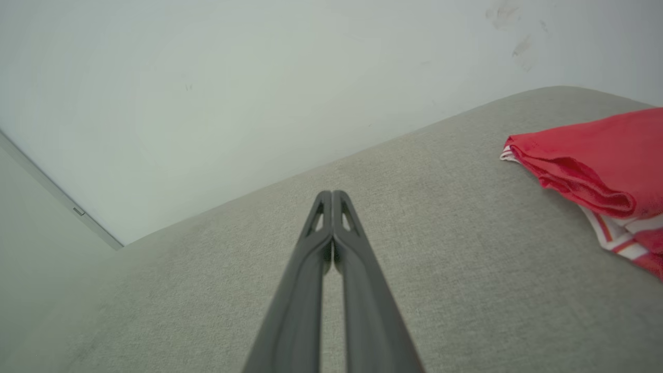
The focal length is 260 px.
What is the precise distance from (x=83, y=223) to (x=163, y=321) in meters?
0.920

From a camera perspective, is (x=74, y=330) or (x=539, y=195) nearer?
(x=539, y=195)

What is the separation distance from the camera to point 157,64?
62.1cm

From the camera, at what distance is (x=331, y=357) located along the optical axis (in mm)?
195

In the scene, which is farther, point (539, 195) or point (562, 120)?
point (562, 120)

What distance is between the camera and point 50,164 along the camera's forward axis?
0.799 meters

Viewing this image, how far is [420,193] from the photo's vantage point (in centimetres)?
29.9

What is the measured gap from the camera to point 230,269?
0.329 metres

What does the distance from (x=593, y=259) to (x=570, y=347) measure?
0.069m

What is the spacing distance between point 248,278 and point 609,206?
0.332 metres

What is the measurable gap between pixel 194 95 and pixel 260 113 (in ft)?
0.584

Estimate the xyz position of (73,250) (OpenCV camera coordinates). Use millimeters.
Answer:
(-898, 225, 837)

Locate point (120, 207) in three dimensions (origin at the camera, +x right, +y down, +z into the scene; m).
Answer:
(-0.750, 0.075, 0.874)

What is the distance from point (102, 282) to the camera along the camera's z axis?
48.5 cm

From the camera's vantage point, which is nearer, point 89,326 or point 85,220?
point 89,326

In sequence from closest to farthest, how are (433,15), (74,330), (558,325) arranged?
1. (558,325)
2. (74,330)
3. (433,15)

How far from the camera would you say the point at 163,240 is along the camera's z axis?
0.532m

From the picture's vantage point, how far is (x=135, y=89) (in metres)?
0.656

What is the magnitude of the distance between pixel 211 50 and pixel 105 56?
29.3 centimetres

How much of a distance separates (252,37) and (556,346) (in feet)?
2.287

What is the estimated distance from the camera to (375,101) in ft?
2.078

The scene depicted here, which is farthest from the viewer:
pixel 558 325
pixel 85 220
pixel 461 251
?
pixel 85 220

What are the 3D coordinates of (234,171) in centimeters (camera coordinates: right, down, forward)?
(-29.4, -4.7, 76.3)
